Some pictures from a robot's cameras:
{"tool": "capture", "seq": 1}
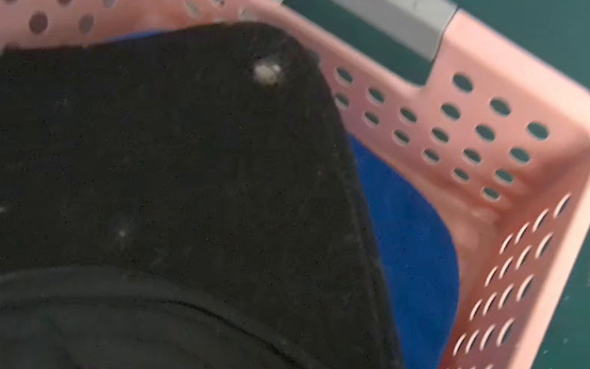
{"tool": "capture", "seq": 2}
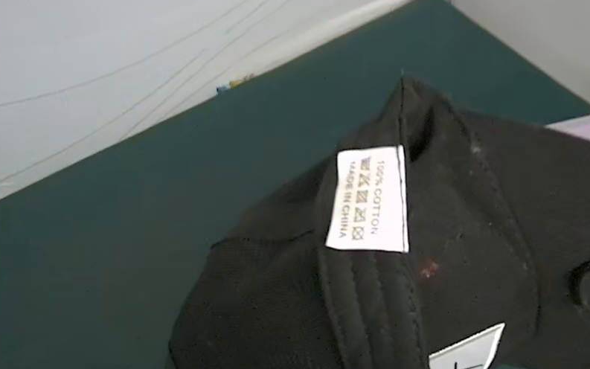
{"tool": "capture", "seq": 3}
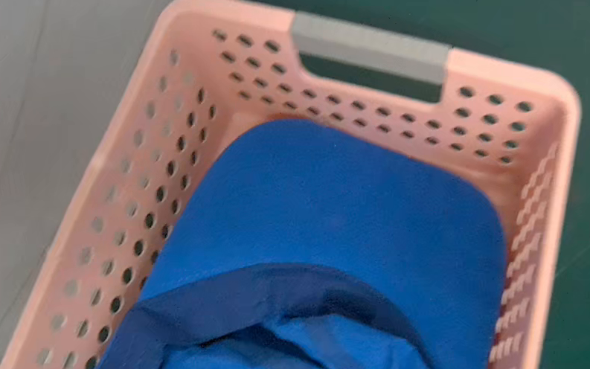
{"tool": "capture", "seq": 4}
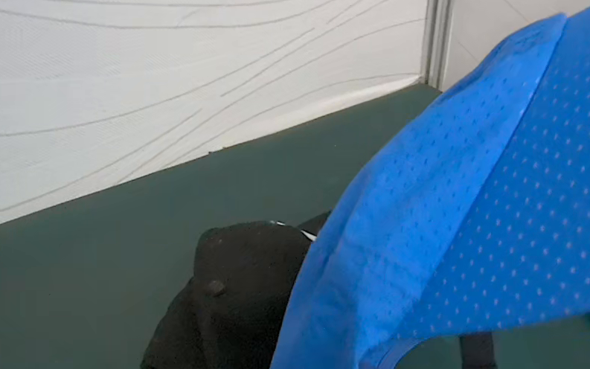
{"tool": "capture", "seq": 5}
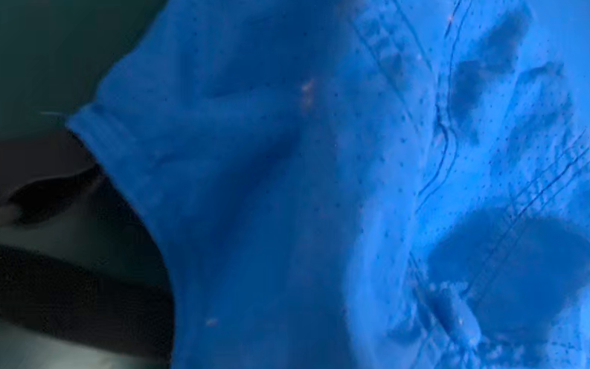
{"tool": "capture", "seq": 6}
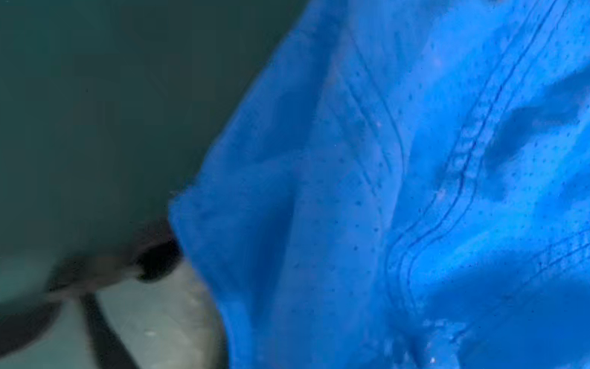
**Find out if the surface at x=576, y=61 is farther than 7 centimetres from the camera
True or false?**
True

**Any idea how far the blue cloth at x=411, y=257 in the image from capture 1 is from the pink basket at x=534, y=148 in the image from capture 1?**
6.2 centimetres

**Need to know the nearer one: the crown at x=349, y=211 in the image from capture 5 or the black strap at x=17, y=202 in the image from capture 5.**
The crown

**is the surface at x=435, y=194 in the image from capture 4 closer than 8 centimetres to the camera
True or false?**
False

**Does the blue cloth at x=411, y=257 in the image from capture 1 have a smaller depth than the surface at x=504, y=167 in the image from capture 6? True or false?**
False

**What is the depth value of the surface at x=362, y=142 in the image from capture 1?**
22.7 centimetres

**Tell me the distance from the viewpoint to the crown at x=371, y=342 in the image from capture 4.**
13.9 centimetres

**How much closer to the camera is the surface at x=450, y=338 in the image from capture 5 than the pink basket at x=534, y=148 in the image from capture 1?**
5.3 centimetres

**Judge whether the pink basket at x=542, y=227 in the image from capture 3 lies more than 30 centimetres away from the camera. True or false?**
False

